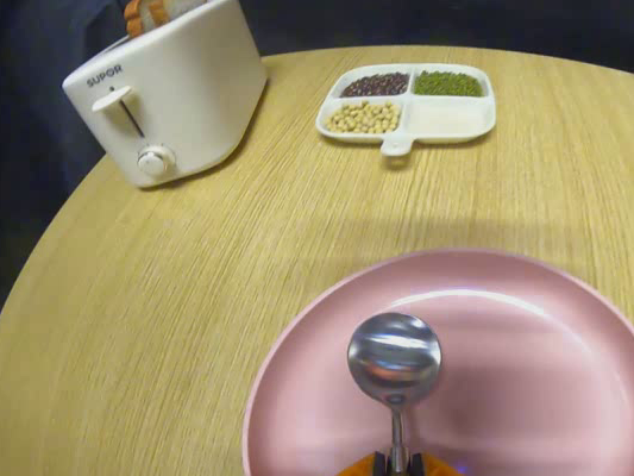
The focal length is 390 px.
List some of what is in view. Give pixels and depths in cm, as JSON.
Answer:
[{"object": "shiny metal spoon", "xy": [395, 363], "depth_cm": 14.9}, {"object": "pink plate", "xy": [570, 393], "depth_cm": 14.7}, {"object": "white divided tray", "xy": [408, 104], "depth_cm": 33.0}, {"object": "wooden table", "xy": [130, 333], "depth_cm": 25.6}, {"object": "white toaster", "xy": [165, 89], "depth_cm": 27.3}]

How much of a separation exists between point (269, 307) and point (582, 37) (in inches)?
23.69

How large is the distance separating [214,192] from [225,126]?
0.068 meters

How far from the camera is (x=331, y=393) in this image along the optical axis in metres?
0.183

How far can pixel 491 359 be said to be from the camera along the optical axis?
174mm

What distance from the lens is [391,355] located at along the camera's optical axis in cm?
15.1

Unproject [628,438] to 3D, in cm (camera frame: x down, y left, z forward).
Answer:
(10.5, -14.4, 11.6)

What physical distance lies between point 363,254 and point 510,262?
0.314 feet

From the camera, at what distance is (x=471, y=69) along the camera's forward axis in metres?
0.363

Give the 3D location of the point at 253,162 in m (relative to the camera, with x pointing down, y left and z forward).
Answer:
(-0.081, 0.060, 0.354)

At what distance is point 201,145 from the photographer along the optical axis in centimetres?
32.7

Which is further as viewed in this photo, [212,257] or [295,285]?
[212,257]

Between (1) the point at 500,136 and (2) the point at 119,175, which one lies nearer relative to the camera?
(1) the point at 500,136

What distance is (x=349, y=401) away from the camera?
0.587 ft

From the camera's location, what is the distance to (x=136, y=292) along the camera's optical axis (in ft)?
0.924

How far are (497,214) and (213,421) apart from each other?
235mm

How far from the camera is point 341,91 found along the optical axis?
38.8cm

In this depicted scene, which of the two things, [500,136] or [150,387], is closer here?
[150,387]
